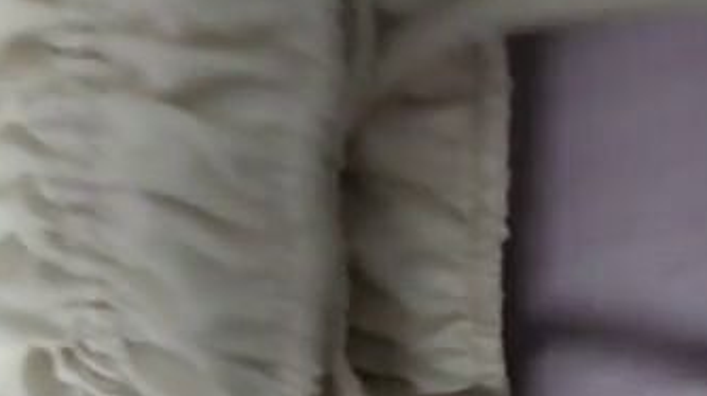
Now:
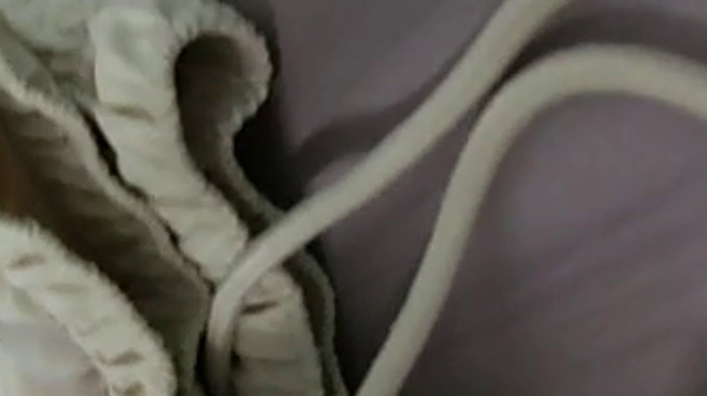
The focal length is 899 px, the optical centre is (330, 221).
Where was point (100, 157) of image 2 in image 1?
moved
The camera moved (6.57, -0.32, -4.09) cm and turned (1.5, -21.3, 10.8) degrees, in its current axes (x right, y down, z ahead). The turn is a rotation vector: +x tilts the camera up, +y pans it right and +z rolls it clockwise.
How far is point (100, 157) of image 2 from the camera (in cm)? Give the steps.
Same point in image 1: it moved, so can't triangulate
Estimated depth ≈ 14.4 cm
